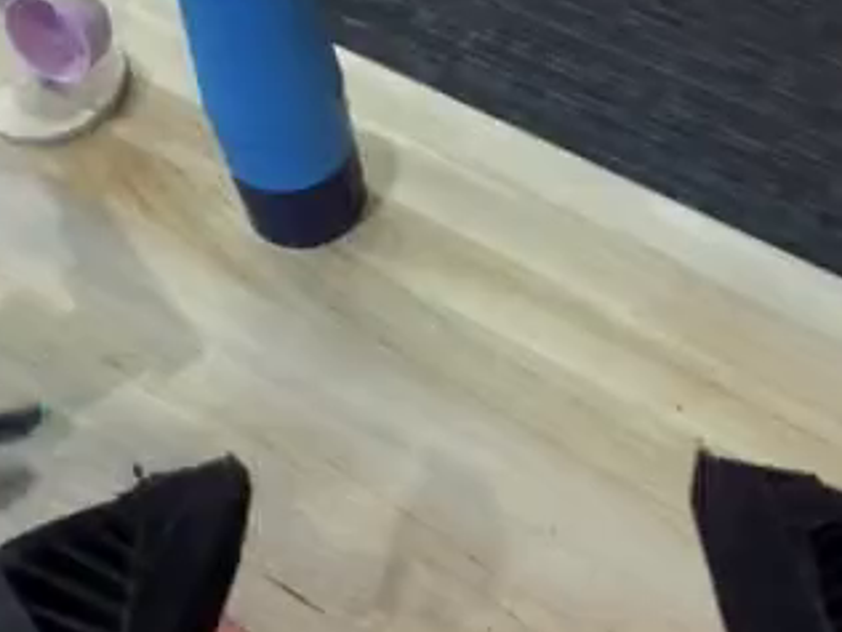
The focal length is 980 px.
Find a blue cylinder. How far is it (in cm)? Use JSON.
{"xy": [273, 92], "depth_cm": 47.4}
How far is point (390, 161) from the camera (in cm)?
61.1
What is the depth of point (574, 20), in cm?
180.5
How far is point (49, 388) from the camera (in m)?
0.555
